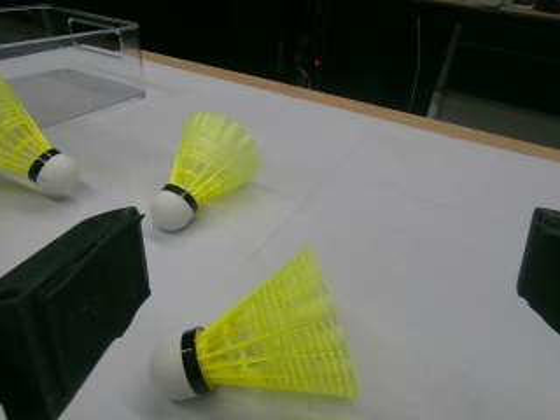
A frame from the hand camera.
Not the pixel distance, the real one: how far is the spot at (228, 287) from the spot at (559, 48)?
1.571 m
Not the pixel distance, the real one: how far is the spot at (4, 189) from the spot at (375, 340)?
0.274 m
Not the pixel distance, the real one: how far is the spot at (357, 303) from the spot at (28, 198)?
0.236 m
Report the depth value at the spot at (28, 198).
0.274 m
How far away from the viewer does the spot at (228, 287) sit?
0.215 m
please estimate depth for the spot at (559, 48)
1.263 m
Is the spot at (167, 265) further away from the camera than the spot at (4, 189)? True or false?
false
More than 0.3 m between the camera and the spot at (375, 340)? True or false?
false
